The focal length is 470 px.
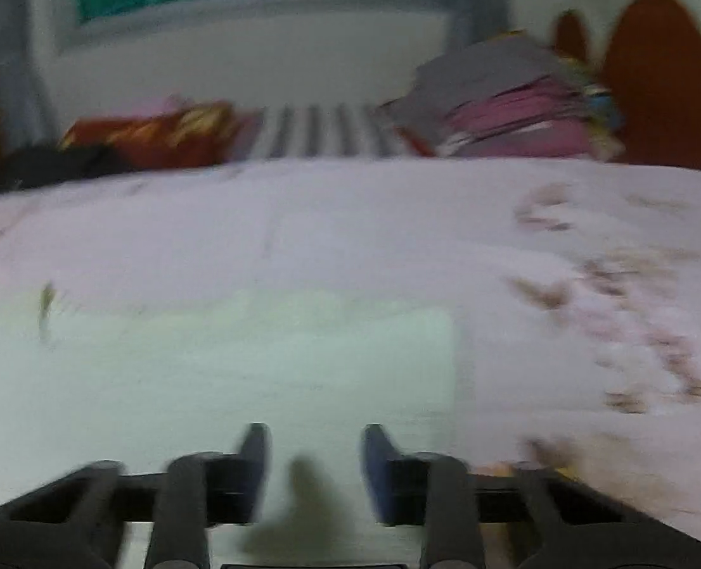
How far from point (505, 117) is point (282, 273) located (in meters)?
1.046

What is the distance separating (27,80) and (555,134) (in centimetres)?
186.6

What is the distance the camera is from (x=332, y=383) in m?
0.227

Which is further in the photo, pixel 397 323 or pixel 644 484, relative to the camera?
pixel 397 323

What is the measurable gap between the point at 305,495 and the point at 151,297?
0.175 m

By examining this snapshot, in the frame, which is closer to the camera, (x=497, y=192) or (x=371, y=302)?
(x=371, y=302)

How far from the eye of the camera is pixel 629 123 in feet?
3.763

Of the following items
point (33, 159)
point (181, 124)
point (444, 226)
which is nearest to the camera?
point (444, 226)

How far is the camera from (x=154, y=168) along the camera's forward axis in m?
1.031

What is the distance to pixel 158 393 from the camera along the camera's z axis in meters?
0.220

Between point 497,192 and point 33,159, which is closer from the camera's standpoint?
point 497,192

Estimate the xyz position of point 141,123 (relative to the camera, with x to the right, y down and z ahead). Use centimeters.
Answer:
(-62.4, -50.1, 127.8)

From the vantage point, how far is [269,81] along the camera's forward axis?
5.448 ft

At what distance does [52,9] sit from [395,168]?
1826mm

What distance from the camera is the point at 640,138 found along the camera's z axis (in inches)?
43.63

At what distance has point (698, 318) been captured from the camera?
0.269m

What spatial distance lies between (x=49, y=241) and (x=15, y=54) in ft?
5.487

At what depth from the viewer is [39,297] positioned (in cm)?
28.7

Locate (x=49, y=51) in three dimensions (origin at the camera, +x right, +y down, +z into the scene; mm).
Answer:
(-1181, -979, 1455)

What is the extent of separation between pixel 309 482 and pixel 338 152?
116.3 centimetres

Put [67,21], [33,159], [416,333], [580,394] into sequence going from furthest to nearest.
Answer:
[67,21]
[33,159]
[416,333]
[580,394]

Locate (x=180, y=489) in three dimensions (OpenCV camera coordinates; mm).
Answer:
(-31, 37, 77)

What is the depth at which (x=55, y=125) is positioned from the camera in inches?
63.37
